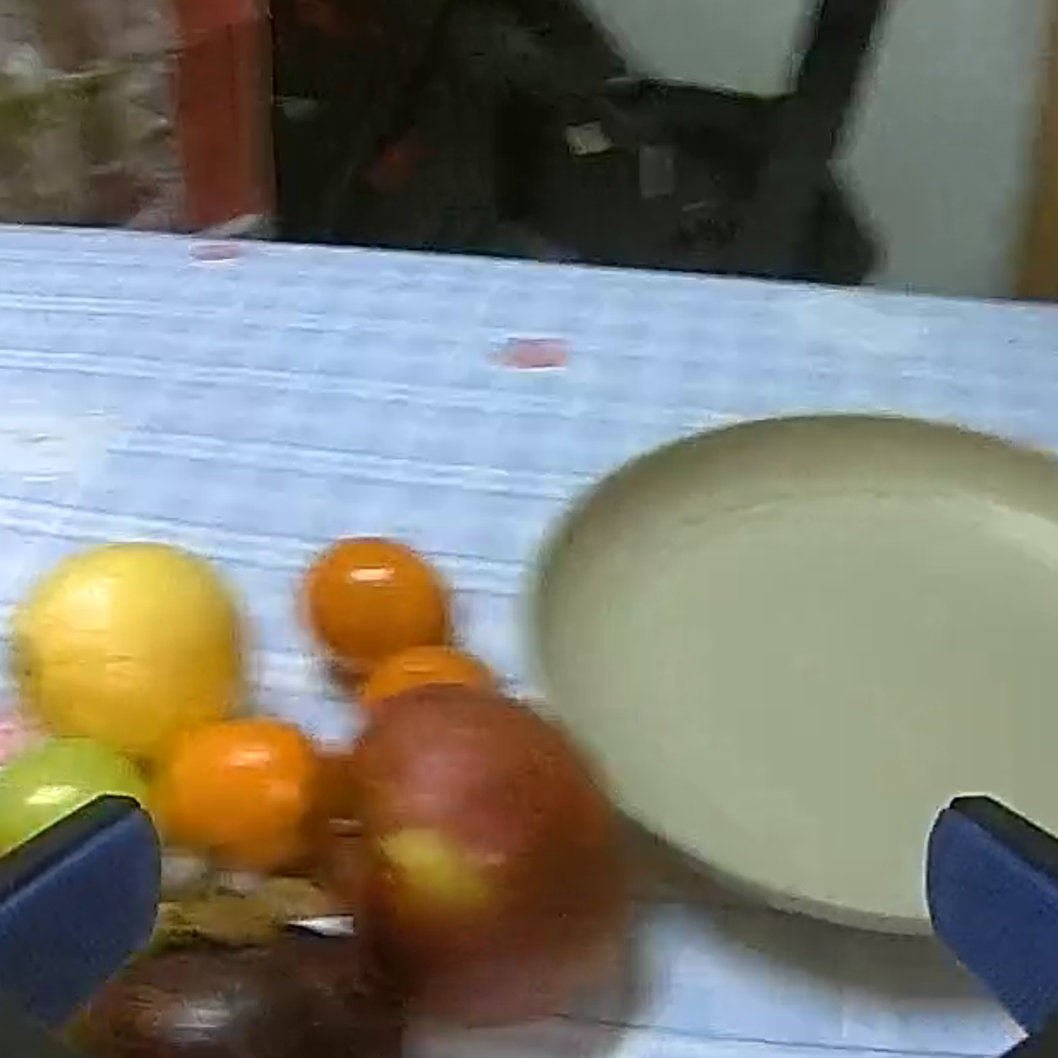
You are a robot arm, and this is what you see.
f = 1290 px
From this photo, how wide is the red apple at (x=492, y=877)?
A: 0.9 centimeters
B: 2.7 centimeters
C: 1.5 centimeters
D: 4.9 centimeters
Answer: D
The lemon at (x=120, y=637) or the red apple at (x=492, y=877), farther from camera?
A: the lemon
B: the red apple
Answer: A
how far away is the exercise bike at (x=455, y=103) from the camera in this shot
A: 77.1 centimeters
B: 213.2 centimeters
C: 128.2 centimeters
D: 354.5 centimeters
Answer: C
